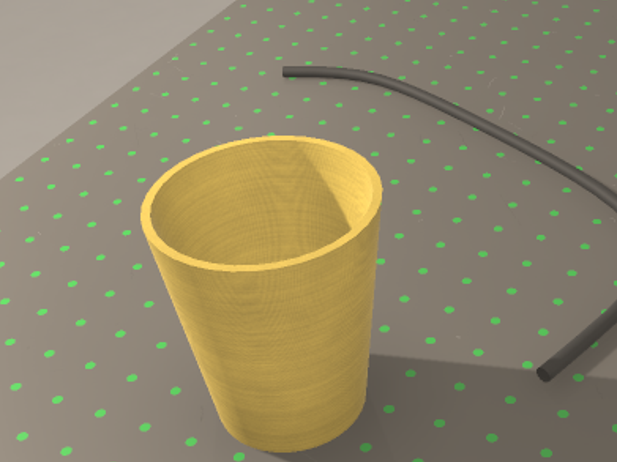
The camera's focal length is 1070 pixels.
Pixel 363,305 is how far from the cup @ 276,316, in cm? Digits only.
3.5
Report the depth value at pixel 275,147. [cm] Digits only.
37.3
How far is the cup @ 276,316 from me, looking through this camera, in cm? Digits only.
32.6
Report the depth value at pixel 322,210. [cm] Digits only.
37.9
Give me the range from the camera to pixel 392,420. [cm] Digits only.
37.9
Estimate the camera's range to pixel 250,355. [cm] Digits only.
33.9
